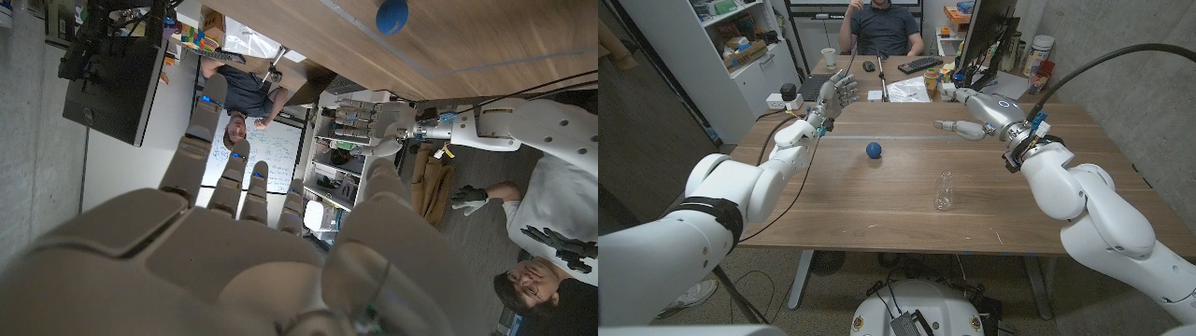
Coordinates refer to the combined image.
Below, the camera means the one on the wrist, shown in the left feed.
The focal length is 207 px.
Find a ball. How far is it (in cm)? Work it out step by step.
Position in the image: (391, 15)
Endpoints: (376, 17), (407, 17)
Span in pixels = 407 − 376 = 31 px
Actual span ≈ 5.5 cm
Distance = focal length × actual span / span in pixels = 207 × 5.5 / 31 = 36.7 cm
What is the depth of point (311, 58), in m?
0.714
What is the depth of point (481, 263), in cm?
150.5
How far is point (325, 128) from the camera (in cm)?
261.3
